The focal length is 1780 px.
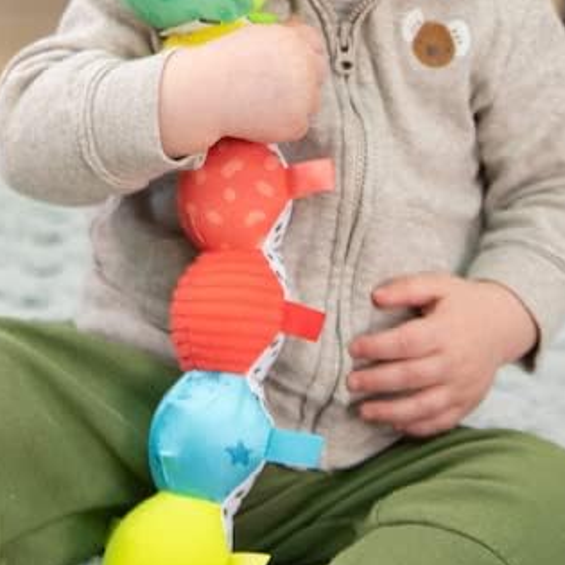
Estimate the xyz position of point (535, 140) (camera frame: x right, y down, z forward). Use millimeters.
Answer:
(123, -69, 871)

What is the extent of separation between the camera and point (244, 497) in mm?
818

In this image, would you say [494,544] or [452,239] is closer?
[494,544]

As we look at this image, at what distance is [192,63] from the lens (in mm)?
725

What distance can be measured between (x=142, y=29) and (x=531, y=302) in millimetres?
220

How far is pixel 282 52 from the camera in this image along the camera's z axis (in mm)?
735

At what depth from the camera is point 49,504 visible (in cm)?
77

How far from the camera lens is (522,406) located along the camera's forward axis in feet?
3.65

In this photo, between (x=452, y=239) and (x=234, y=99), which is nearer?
(x=234, y=99)

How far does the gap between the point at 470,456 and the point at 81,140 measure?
0.73 feet

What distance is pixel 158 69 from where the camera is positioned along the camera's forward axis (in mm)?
728

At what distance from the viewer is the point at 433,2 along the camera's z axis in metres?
0.85

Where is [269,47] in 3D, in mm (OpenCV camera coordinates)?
(-5, -97, 734)

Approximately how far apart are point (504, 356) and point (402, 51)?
150 millimetres

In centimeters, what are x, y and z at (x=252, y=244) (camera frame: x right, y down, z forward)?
(-1, -2, 78)

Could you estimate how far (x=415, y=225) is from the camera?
0.84 metres

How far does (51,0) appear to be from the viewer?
8.87 feet

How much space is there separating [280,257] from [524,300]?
0.12 m

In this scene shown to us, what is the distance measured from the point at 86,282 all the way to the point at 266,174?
0.14 meters

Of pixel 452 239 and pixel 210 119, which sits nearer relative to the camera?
pixel 210 119

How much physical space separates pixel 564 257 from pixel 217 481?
22cm
